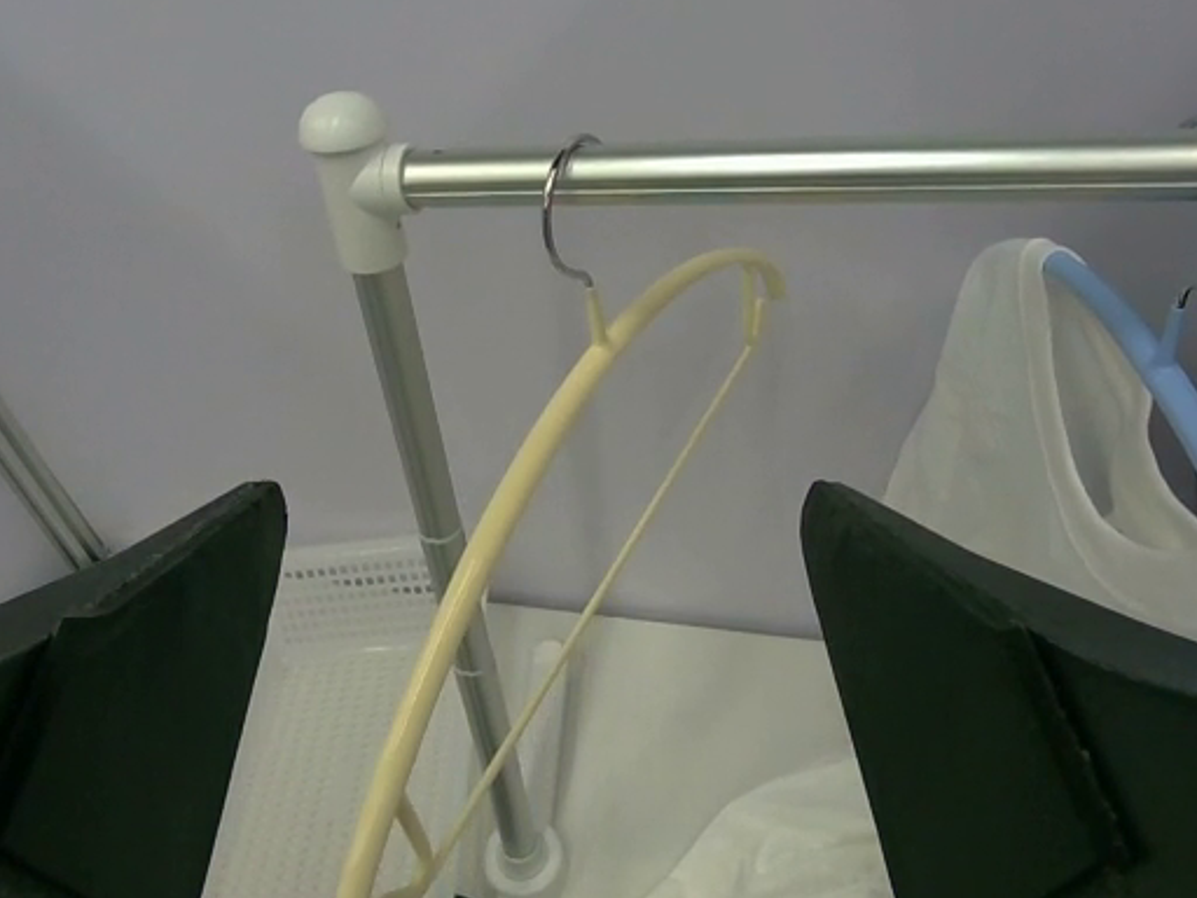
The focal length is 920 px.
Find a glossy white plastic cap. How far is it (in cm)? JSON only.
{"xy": [349, 129], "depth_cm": 30.5}
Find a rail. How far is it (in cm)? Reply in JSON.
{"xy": [824, 169], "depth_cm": 27.4}
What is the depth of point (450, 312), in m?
0.660
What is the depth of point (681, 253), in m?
0.578
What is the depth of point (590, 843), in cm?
66.3
